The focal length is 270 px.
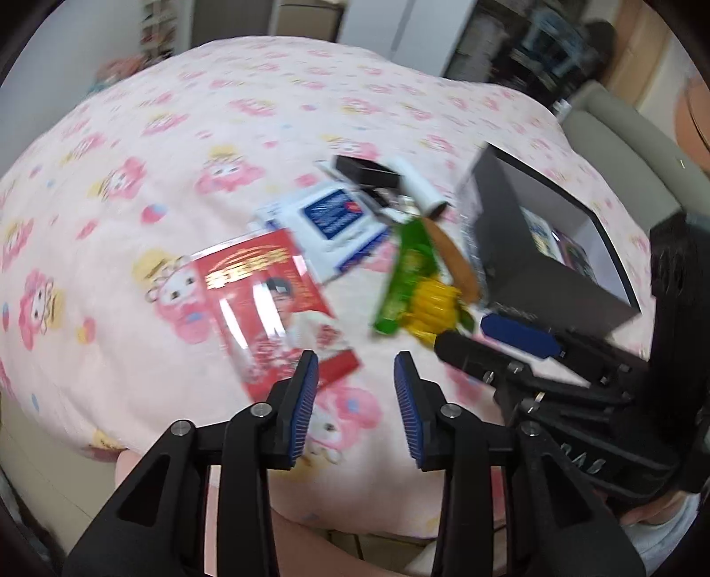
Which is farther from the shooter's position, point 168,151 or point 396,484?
point 168,151

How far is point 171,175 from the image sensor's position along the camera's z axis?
25.1 centimetres

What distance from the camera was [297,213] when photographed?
9.80 inches

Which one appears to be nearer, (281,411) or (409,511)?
(281,411)

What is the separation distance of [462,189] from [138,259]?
0.431 metres

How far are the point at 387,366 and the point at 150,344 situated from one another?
0.617 ft

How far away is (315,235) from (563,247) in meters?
0.404

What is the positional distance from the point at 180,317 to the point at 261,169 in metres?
0.204

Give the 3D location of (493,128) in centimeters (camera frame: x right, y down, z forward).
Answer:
(46.5, -53.4, 70.1)

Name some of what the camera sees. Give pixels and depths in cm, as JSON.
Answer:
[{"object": "red packet", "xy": [270, 302], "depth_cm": 20.1}, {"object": "container", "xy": [546, 257], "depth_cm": 20.1}, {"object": "bed", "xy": [133, 186], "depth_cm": 22.8}]

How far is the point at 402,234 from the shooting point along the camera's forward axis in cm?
24.1

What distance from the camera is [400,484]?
6.58 inches

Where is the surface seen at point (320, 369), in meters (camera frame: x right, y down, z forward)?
(-0.024, 0.058, 0.194)

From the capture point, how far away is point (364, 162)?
32.9 centimetres

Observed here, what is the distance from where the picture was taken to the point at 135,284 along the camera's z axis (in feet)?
0.578

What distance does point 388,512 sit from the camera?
6.00 inches

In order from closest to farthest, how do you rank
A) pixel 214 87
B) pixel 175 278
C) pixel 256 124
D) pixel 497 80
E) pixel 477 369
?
1. pixel 477 369
2. pixel 175 278
3. pixel 256 124
4. pixel 214 87
5. pixel 497 80

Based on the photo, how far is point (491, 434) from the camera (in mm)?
67
